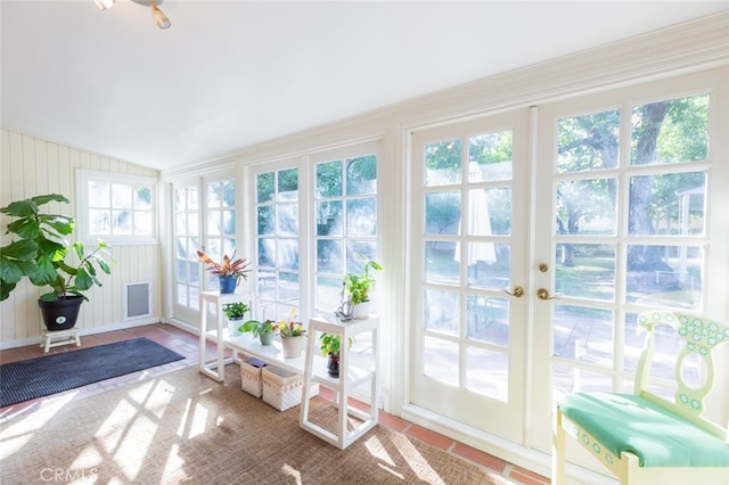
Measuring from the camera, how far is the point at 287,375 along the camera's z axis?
2473 millimetres

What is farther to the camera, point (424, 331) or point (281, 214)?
point (281, 214)

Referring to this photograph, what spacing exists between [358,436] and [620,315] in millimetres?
1517

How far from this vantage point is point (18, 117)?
3172 mm

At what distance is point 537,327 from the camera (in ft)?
5.93

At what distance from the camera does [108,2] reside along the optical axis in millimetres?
1446

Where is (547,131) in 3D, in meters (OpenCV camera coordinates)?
(0.93, -0.57, 1.77)

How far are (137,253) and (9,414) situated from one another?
2418 mm

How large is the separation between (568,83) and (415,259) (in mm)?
1230

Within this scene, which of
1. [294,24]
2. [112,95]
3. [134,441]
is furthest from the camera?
[112,95]

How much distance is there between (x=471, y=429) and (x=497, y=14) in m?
2.11

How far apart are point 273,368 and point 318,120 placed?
1.87 m

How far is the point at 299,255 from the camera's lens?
292cm

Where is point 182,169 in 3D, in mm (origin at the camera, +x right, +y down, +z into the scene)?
(-2160, -873, 4121)

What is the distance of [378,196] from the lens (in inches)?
94.0

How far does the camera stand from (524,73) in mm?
1749

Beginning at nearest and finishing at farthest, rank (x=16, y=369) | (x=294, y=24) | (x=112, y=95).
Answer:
(x=294, y=24), (x=112, y=95), (x=16, y=369)

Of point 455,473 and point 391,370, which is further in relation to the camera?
point 391,370

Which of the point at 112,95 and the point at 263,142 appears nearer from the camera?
the point at 112,95

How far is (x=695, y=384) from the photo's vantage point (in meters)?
1.45

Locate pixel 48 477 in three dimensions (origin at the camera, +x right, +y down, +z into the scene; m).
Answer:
(-1.54, 1.15, 1.69)

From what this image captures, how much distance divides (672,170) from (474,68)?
1.00 metres

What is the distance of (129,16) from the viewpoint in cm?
172
